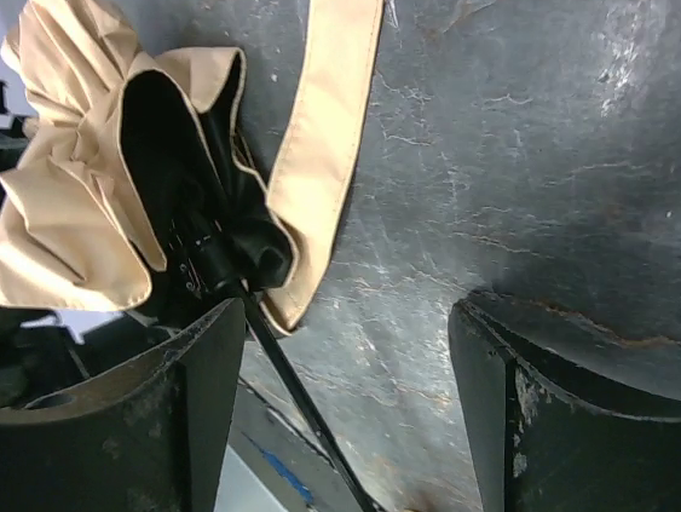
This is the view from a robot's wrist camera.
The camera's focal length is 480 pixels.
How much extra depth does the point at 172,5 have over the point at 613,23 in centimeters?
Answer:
12.7 centimeters
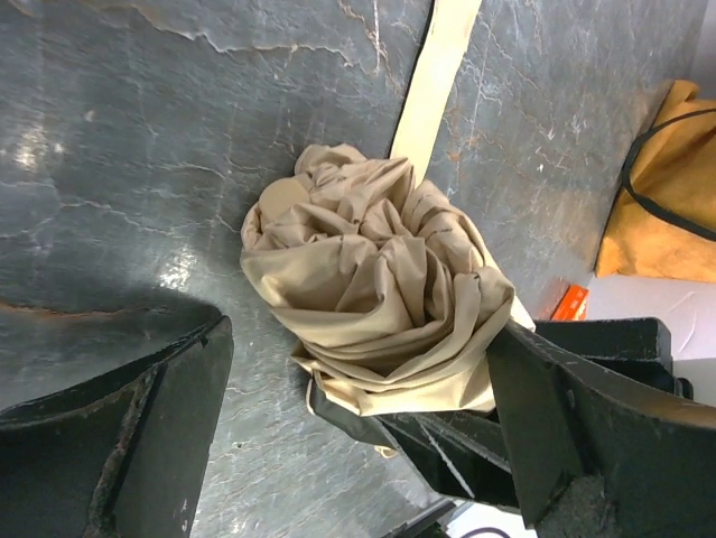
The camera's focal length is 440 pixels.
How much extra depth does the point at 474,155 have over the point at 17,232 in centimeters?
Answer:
14.1 centimeters
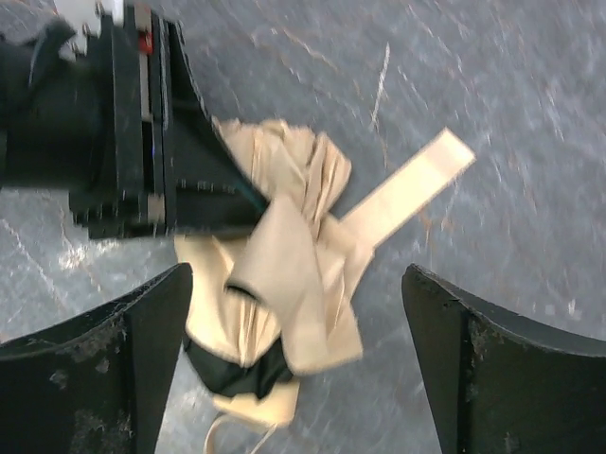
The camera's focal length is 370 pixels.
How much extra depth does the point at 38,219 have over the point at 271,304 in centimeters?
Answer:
8.4 centimeters
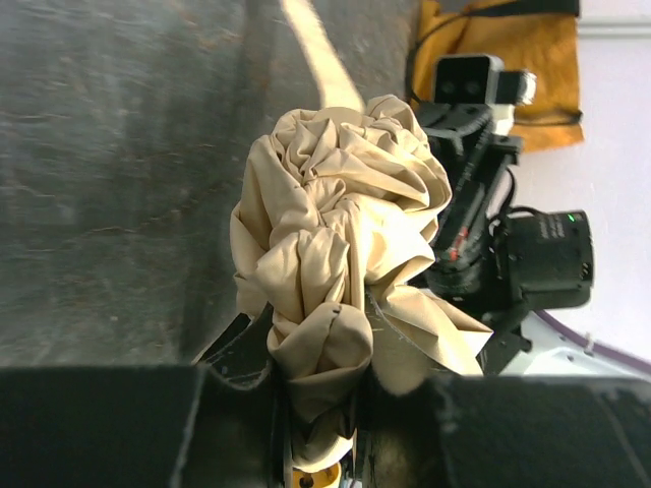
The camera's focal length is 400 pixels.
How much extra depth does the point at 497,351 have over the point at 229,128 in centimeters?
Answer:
13.0 centimeters
